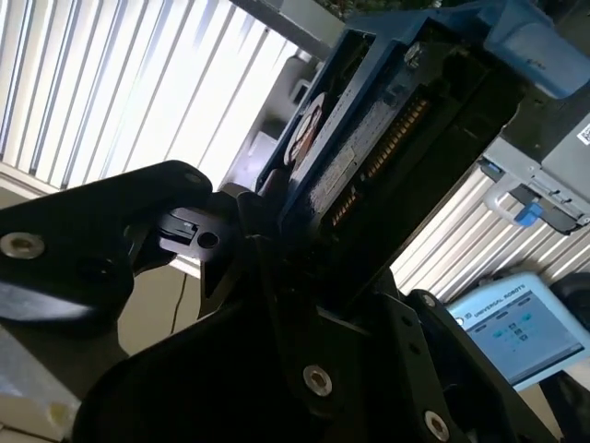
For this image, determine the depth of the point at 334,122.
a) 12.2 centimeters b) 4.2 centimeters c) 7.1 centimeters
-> a
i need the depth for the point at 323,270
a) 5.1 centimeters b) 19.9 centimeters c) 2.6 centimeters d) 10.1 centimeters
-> d
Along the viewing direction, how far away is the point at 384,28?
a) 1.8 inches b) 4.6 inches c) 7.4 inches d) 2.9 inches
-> b
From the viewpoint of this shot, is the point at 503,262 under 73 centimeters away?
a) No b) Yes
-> b
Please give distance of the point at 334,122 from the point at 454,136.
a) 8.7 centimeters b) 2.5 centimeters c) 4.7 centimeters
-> c
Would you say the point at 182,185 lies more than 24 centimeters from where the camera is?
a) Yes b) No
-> b
